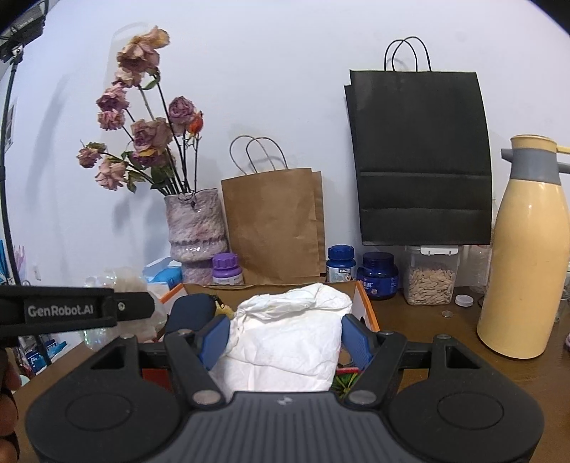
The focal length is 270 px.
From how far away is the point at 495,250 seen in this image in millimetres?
296

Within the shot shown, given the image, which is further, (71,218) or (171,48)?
(71,218)

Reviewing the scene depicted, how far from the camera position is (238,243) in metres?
0.572

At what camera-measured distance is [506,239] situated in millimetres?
266

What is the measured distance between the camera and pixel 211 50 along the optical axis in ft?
1.644

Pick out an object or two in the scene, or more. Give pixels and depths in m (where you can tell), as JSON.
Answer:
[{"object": "seed container", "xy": [431, 278], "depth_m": 0.441}, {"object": "yellow jug", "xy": [524, 256]}]

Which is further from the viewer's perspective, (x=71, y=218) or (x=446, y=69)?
(x=71, y=218)

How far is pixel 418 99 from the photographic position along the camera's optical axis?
0.361 m

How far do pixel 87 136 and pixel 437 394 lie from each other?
3.512 ft

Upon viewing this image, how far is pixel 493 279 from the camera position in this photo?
29.7 centimetres

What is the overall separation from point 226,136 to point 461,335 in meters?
0.627

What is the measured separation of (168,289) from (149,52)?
46.8 centimetres

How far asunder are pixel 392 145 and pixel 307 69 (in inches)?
10.77

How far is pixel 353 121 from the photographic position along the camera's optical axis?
0.421 meters

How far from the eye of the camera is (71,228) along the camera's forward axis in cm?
80.7

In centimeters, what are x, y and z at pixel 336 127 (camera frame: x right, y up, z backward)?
(10.6, 27.4, -50.8)

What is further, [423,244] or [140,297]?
[423,244]

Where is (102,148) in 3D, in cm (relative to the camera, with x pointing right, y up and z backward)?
(-45.2, 26.7, -49.5)
